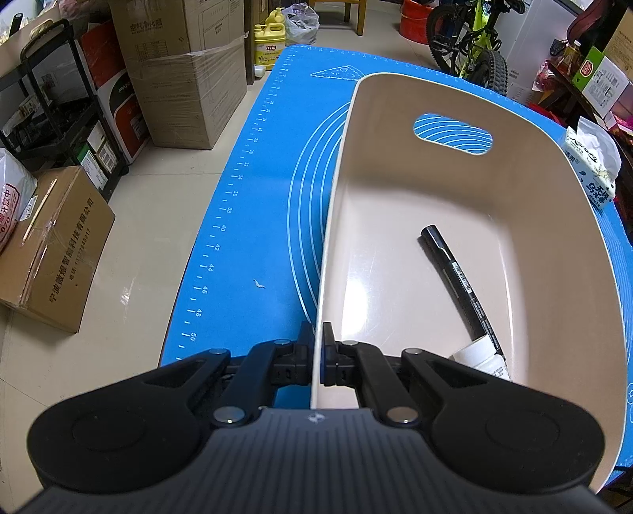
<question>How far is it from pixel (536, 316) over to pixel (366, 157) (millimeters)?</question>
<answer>approx. 224 mm</answer>
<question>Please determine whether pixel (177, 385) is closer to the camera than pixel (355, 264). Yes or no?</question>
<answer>yes</answer>
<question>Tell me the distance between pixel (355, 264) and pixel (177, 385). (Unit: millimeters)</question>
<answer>approx. 201 mm</answer>
